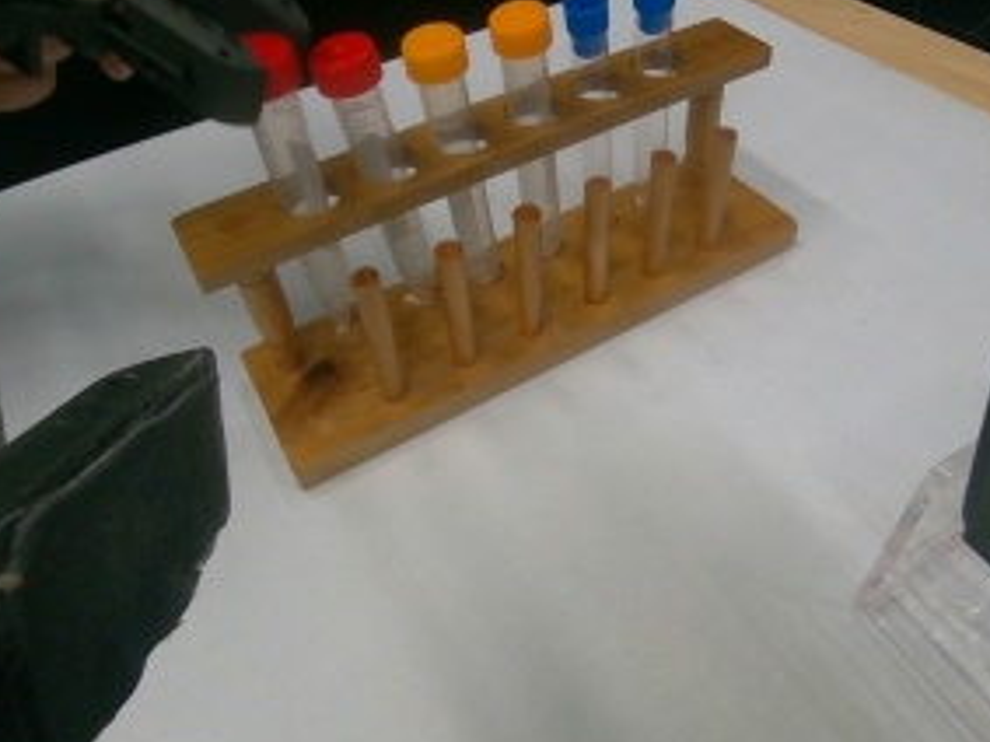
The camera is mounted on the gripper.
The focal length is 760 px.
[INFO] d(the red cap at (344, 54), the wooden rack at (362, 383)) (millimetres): 122
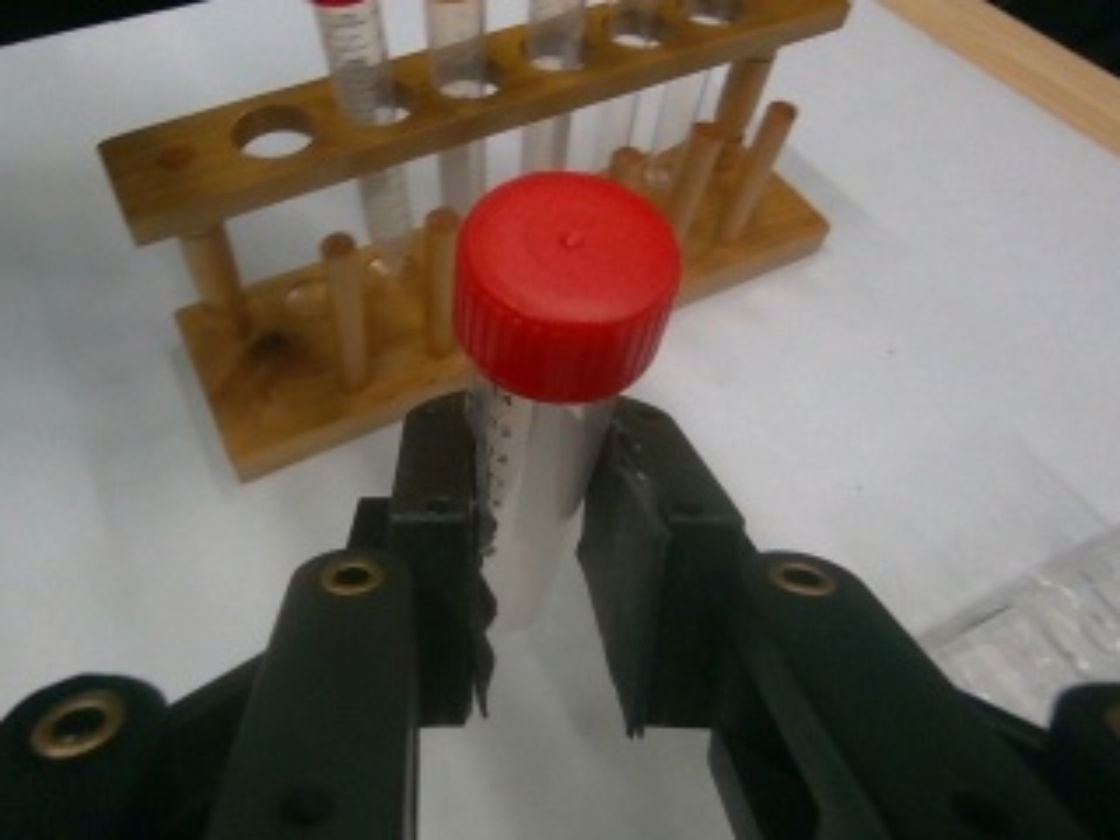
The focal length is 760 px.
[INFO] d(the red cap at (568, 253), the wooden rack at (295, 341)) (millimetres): 210
